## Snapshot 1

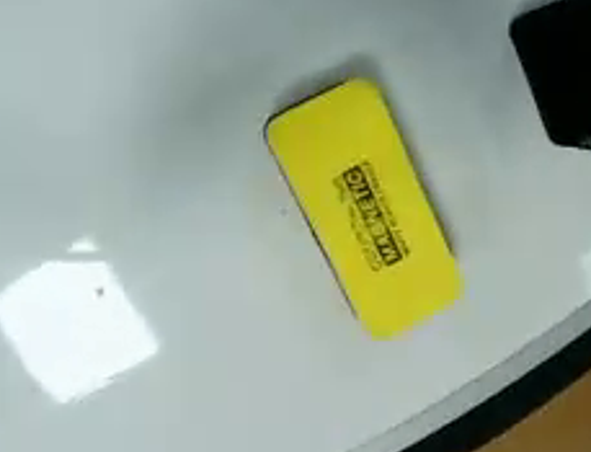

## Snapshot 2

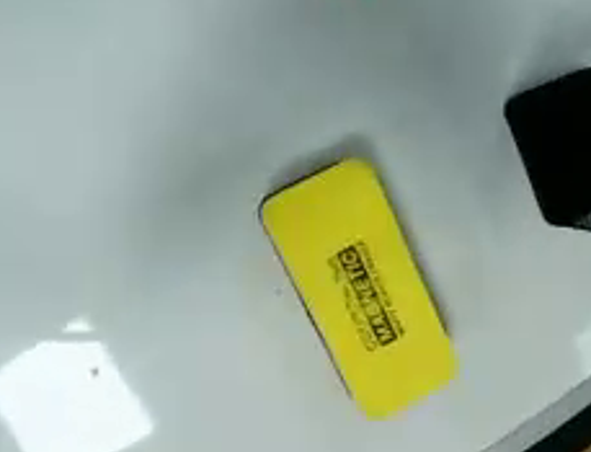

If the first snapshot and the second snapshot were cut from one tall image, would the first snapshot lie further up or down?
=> down
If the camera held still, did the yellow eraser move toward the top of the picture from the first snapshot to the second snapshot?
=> no
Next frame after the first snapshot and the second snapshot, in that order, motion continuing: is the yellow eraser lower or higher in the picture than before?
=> lower
